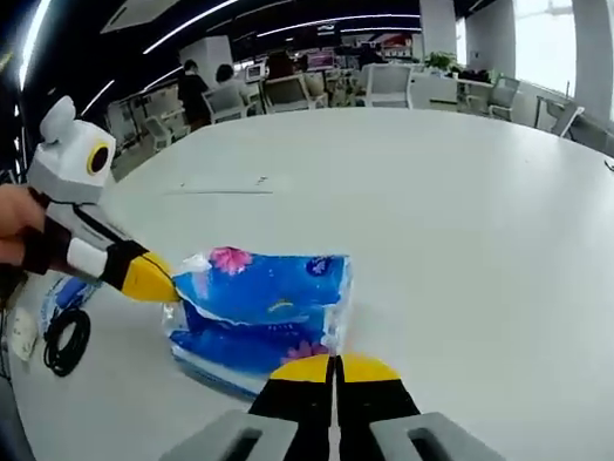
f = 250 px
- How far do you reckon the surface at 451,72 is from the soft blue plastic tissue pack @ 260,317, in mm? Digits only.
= 3486
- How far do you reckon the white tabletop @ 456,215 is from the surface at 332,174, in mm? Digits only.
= 194
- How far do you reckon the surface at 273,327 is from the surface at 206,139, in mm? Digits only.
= 832
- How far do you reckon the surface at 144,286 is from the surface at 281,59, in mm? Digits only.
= 2361
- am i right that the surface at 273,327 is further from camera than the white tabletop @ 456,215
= No.
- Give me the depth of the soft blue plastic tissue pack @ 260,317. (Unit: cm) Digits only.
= 15.0
